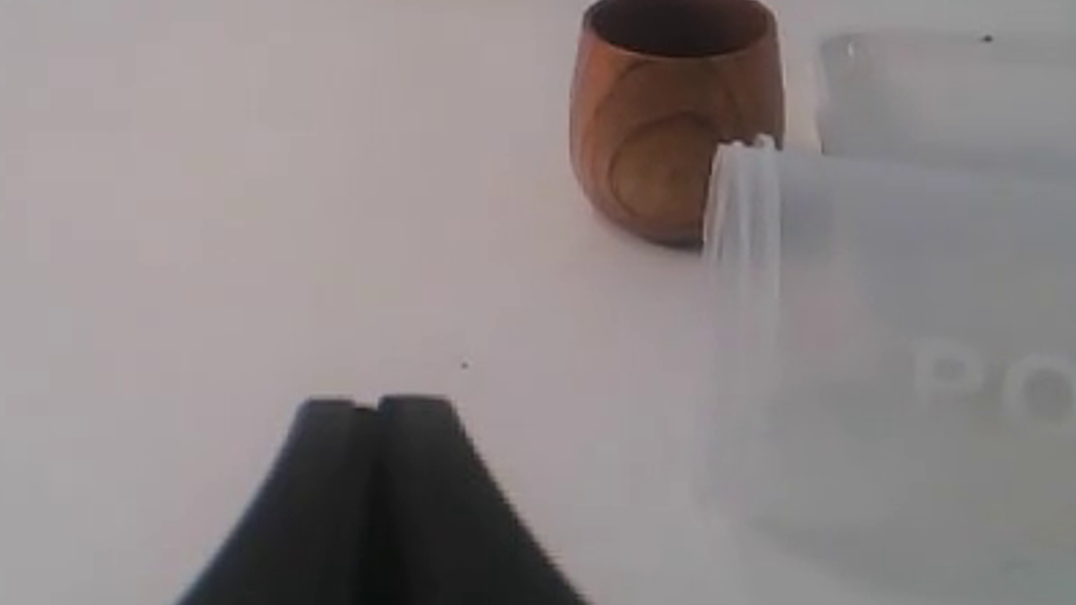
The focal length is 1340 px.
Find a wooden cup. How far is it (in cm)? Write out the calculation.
Pixel: (713, 36)
Edges: (570, 114), (781, 114)
Size in the image = 781 − 570 = 211 px
True size ≈ 6.1 cm
Distance = focal length × true size / size in the image = 1340 × 6.1 / 211 = 38.7 cm
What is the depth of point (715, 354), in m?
0.361
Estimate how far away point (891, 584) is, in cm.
28.9
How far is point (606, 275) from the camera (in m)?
0.399
